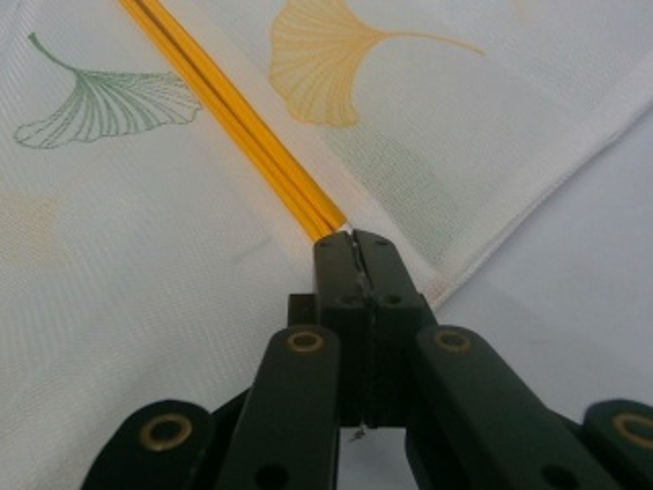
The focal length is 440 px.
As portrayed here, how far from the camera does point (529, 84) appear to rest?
0.439 ft

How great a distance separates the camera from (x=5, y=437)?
3.55 inches

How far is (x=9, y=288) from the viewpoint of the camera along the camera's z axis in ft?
0.339

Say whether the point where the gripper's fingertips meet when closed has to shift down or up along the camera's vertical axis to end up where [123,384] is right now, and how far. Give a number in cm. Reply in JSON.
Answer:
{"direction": "down", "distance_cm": 2.2}

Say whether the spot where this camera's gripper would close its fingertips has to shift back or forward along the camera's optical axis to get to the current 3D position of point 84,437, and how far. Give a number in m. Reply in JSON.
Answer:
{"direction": "back", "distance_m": 0.023}

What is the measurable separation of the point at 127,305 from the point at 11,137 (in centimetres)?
7.3

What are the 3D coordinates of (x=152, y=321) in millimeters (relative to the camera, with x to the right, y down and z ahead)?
(-39, 17, 98)

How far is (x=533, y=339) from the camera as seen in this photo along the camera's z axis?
0.355 ft

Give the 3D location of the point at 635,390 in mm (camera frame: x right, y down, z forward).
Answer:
(70, 33, 102)

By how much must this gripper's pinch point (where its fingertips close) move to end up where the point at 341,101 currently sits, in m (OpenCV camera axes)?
(-0.001, -0.046, 0.003)

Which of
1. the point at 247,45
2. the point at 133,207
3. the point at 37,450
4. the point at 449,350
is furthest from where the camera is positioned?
the point at 247,45

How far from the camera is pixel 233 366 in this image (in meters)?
0.093

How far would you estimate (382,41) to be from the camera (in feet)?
0.418

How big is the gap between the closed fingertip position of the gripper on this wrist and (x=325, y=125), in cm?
4.0

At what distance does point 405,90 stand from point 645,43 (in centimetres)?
7.9

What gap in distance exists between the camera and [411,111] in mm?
110

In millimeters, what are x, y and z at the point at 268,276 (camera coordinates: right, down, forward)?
(-13, 7, 102)

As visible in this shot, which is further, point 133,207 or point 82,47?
point 82,47

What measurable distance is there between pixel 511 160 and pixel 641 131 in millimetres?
47

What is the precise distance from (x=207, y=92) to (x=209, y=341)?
0.072 metres

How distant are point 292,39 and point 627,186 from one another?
100 mm

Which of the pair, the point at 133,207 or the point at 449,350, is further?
the point at 133,207

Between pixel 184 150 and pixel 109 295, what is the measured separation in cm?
4.3

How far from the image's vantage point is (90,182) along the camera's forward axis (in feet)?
0.377

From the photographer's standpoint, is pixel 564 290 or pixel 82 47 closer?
pixel 564 290

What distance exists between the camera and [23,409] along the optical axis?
9.2 centimetres

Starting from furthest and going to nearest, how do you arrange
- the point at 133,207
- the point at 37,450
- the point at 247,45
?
the point at 247,45 → the point at 133,207 → the point at 37,450
